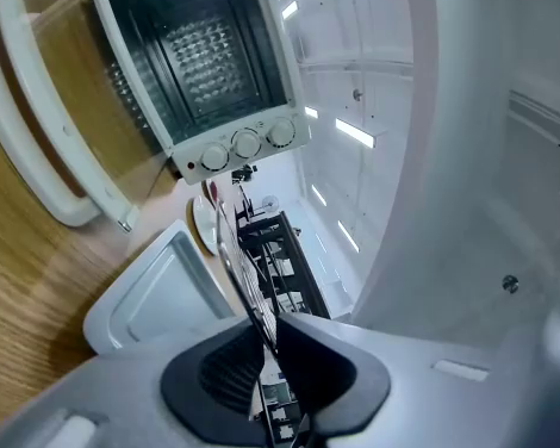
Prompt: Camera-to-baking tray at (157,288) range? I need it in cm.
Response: roughly 18.3 centimetres

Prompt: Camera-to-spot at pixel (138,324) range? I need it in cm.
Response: roughly 13.4 centimetres

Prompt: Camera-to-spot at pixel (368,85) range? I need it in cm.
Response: roughly 263.7 centimetres

